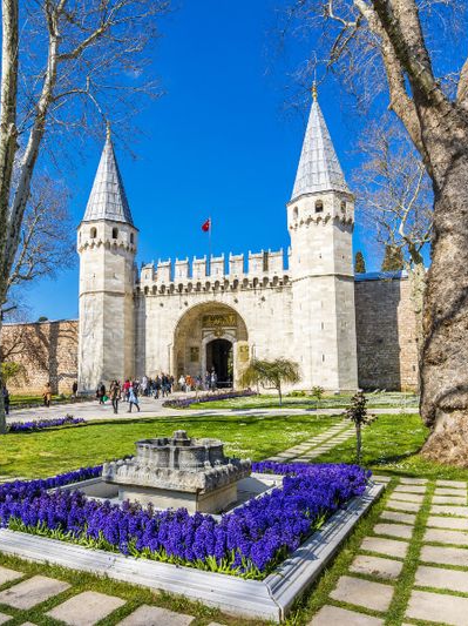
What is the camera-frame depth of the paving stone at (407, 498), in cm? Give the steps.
Edges: (390, 495), (423, 499)
Actual span across the line of sight ≈ 35.7 cm
Apparent span = √((423 - 390)² + (499 - 495)²) = 33 px
Focal length ≈ 470 px
Distance = focal length · actual span / apparent span = 470 · 35.7 / 33 = 508.5 cm
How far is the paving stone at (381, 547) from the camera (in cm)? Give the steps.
Edges: (361, 543), (407, 550)
Actual span across the line of sight ≈ 36.0 cm
Apparent span = √((407 - 361)² + (550 - 543)²) = 47 px
Distance = focal length · actual span / apparent span = 470 · 36.0 / 47 = 360.0 cm
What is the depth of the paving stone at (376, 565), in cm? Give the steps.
Edges: (352, 562), (400, 572)
Actual span across the line of sight ≈ 34.1 cm
Apparent span = √((400 - 352)² + (572 - 562)²) = 49 px
Distance = focal length · actual span / apparent span = 470 · 34.1 / 49 = 327.1 cm
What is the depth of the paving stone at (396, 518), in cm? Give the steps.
Edges: (381, 513), (415, 520)
Actual span across the line of sight ≈ 32.6 cm
Apparent span = √((415 - 381)² + (520 - 513)²) = 35 px
Distance = focal length · actual span / apparent span = 470 · 32.6 / 35 = 437.8 cm
